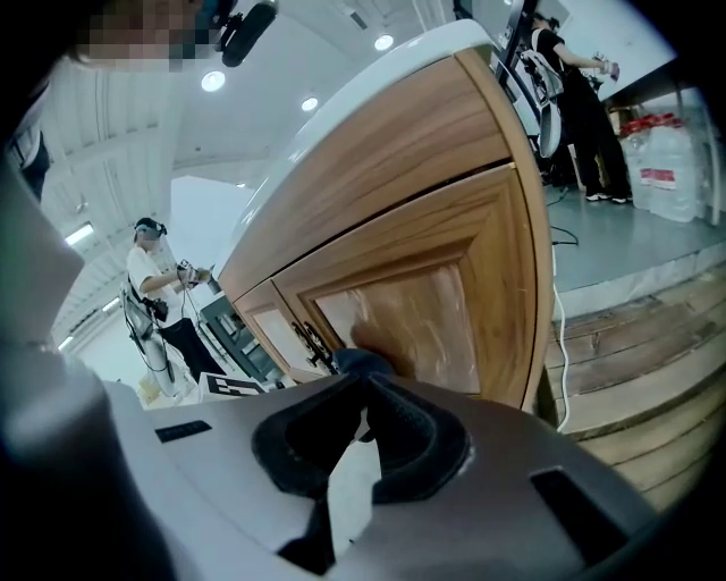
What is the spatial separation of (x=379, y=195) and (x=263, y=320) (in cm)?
36.8

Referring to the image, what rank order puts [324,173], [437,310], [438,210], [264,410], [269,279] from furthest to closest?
1. [269,279]
2. [437,310]
3. [324,173]
4. [438,210]
5. [264,410]

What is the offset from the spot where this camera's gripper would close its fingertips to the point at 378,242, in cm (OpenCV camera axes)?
(1.7, -8.9, 2.2)

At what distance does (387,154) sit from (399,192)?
2.6cm

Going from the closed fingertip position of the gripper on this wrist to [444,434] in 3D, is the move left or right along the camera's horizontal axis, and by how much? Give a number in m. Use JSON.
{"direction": "right", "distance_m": 0.035}

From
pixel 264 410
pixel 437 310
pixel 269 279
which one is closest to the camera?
pixel 264 410

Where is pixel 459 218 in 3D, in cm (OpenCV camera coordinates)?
(5.9, -4.4, 9.4)

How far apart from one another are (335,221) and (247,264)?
0.657ft

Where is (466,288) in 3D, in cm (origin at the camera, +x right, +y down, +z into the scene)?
(7.8, -0.1, 12.0)

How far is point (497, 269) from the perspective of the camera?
97mm

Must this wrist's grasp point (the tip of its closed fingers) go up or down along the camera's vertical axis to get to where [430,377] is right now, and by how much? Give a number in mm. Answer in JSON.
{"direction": "down", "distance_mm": 58}

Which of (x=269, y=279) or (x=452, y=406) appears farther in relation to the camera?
(x=269, y=279)

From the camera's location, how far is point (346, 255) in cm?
14.9

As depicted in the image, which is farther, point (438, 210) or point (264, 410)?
point (438, 210)

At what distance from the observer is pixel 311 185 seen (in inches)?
5.09

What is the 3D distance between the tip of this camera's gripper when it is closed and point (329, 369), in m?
0.204

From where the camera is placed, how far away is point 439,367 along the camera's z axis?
7.02 inches

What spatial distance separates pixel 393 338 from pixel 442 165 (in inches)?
6.58

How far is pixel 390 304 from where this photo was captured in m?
0.165

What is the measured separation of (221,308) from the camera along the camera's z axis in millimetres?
888

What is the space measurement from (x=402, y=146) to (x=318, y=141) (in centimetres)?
6.8

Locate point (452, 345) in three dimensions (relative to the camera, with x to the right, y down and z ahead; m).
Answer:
(0.087, 0.056, 0.156)

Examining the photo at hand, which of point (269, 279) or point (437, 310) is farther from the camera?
point (269, 279)

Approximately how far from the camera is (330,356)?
10.23 inches

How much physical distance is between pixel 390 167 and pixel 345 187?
0.038 meters

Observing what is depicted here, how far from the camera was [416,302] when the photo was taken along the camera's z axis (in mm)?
150

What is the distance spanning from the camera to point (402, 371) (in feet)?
0.696
